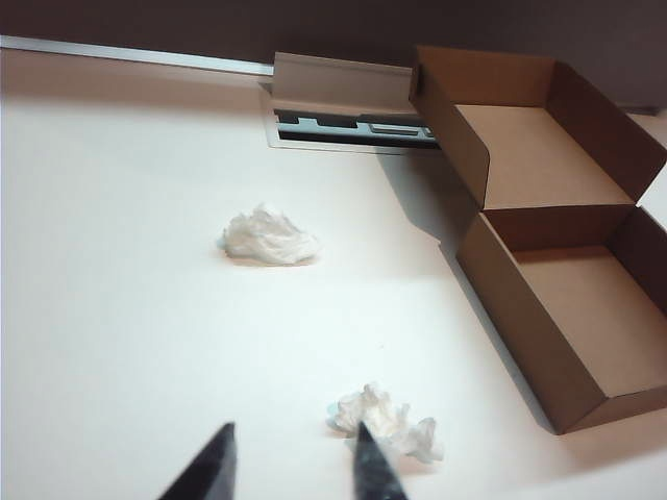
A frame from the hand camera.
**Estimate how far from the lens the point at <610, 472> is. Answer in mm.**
Depth: 350 millimetres.

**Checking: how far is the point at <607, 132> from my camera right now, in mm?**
I'd estimate 527 millimetres.

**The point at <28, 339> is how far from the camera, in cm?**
That's 32.1 centimetres.

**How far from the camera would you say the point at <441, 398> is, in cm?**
I'd estimate 36.0 centimetres.

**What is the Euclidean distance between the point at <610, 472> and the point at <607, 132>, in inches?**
Roughly 14.1 inches.

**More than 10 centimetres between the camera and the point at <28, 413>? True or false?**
true

